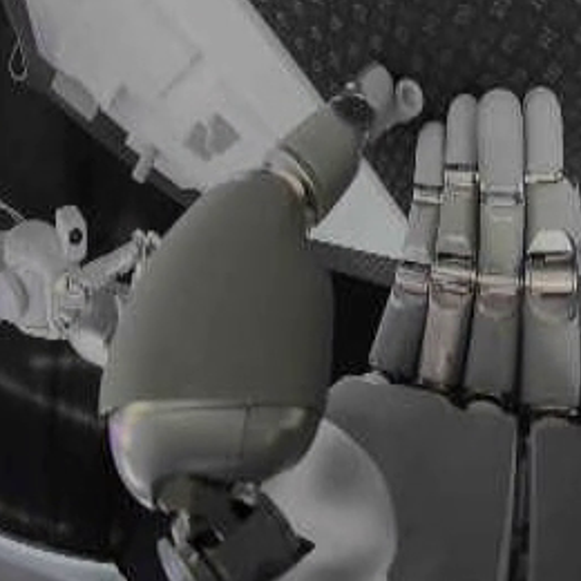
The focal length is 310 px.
spatial distance point <235, 72> to point <235, 32> (centimetres)	2.6
camera-nearest of point <501, 177> and point <110, 83>	point <501, 177>
point <376, 220> distance from point <501, 177> (centimetres)	15.7
point <347, 21> observed depth (centimetres)	9.1
depth diff point <376, 220> - point <235, 72> (centimetres)	8.7
Euclidean distance point <162, 157> to point <347, 21> (centimetres)	31.8
